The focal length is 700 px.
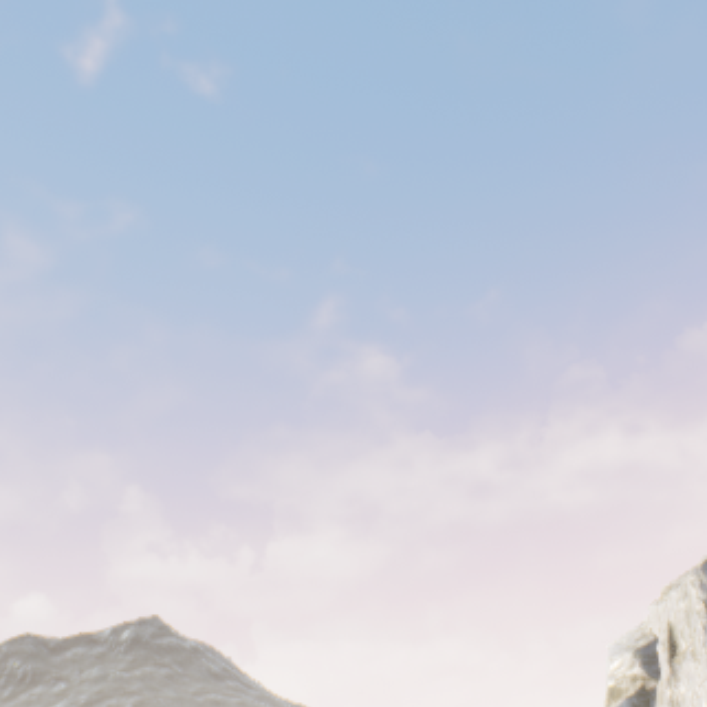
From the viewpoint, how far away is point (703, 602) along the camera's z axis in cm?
2939

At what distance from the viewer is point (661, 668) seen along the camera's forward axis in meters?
32.6

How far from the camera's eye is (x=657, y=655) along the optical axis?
1372 inches

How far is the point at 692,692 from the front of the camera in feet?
94.5

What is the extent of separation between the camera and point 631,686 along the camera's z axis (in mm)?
35297

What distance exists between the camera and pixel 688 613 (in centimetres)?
3072
